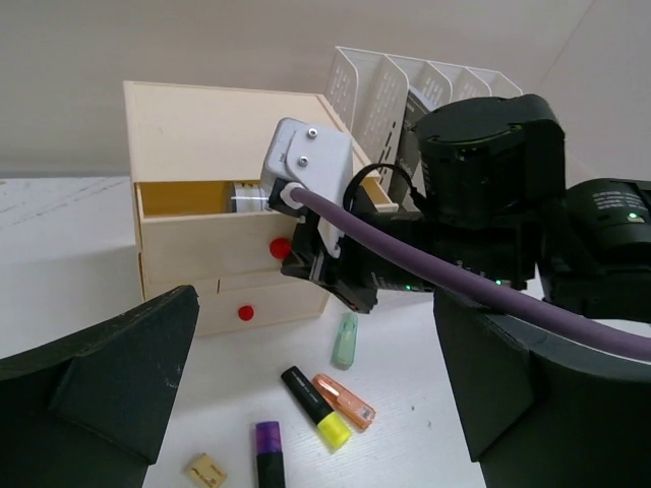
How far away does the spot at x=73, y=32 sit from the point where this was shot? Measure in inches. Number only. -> 20.3
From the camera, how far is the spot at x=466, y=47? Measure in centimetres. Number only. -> 75.1
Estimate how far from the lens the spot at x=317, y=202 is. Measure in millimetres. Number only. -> 181
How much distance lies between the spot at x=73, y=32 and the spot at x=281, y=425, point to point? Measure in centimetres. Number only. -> 56.3
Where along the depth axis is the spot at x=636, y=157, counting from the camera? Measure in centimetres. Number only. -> 74.7
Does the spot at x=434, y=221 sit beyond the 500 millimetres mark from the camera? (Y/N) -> N
